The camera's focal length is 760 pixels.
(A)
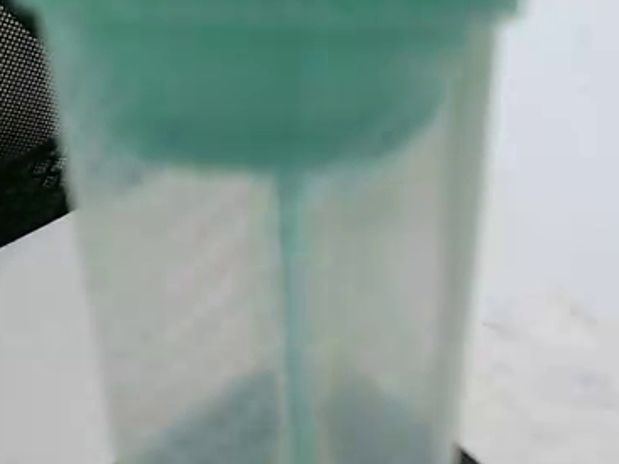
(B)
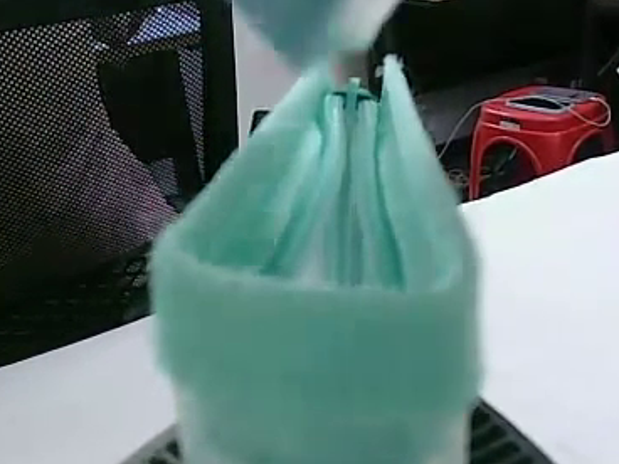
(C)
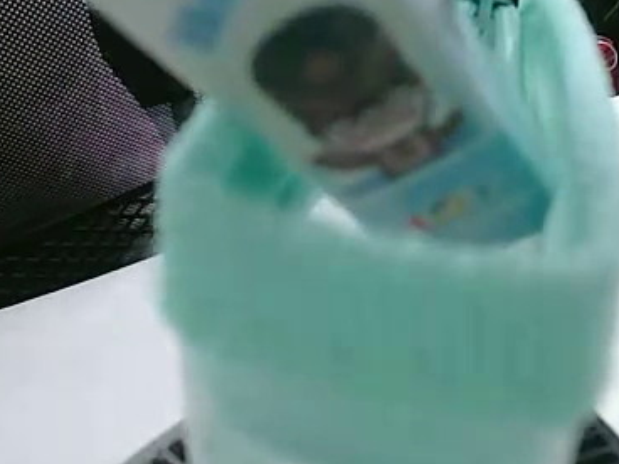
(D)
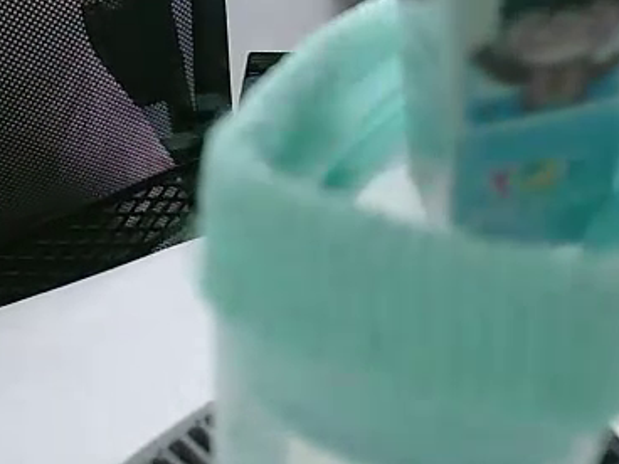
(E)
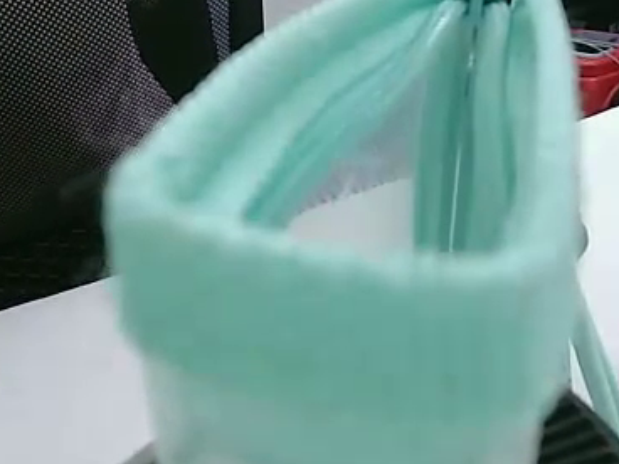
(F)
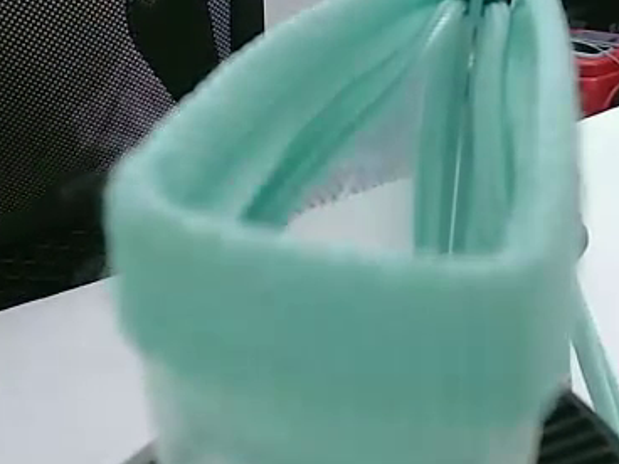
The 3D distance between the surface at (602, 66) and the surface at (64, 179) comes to 1482 mm.
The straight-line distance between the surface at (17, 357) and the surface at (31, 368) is 16 mm.
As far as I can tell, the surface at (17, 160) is 619 mm from the camera.
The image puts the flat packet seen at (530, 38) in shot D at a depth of 58 mm.
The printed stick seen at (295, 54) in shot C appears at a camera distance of 97 mm.
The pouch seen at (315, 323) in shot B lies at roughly 112 mm from the camera.
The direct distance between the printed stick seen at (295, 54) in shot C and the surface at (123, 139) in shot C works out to 603 mm.
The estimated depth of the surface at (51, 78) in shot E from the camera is 599 mm.
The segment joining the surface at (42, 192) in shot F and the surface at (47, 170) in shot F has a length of 20 mm.
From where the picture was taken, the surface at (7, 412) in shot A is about 319 mm away.
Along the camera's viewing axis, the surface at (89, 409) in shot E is 355 mm out.
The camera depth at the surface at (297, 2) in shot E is 2346 mm.
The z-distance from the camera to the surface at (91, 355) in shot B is 423 mm.
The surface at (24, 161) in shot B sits 624 mm from the camera.
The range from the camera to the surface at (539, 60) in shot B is 2638 mm.
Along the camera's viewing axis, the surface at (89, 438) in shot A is 297 mm out.
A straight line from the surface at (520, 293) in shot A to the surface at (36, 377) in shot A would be 212 mm long.
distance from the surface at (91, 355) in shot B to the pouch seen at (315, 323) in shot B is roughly 338 mm
